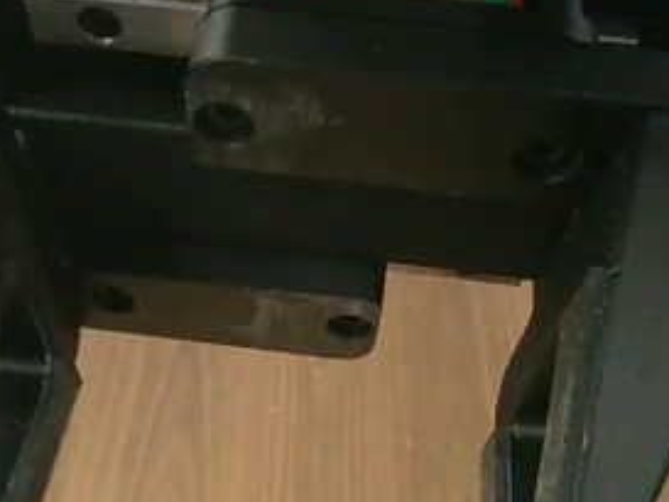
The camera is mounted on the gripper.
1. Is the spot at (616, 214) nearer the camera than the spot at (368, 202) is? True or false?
True
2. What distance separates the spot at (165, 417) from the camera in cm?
45.9
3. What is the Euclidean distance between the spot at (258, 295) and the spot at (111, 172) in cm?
3.1
